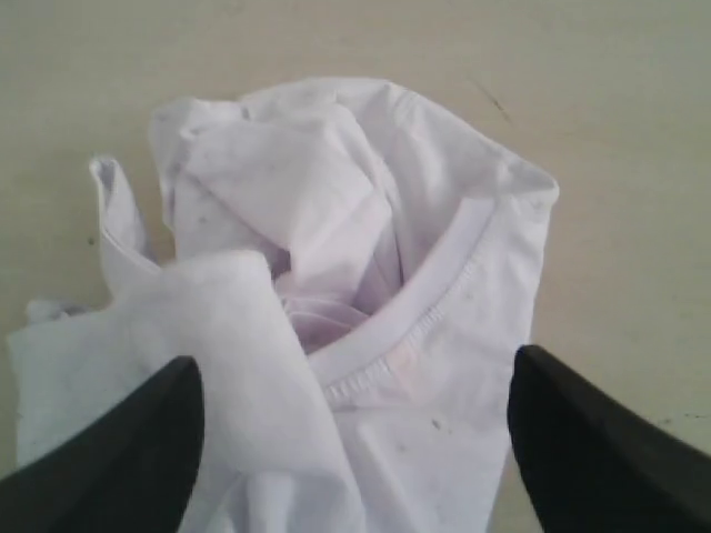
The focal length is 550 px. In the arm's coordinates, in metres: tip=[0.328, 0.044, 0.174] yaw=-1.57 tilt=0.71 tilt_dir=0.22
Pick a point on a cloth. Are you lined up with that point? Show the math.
Cloth: pixel (312, 208)
Where the gripper would land, going straight down: (409, 417)
Offset right in the picture ≈ -0.039 m
Offset up in the picture ≈ 0.090 m
Picture right, in the arm's axes = (cos(yaw), sin(yaw)) = (cos(-1.57), sin(-1.57)) = (0.001, -1.000)
Picture up, in the arm's axes = (-sin(yaw), cos(yaw)) = (1.000, 0.001)
Move = offset right · picture right + offset up · picture up = -0.039 · (0.001, -1.000) + 0.090 · (1.000, 0.001) = (0.090, 0.039) m
Target = tip + move = (0.328, 0.044) + (0.090, 0.039) = (0.418, 0.083) m
Length of the move = √(0.090² + 0.039²) = 0.098 m
Lined up (within 0.02 m)? 0.098 ≥ 0.02, so no
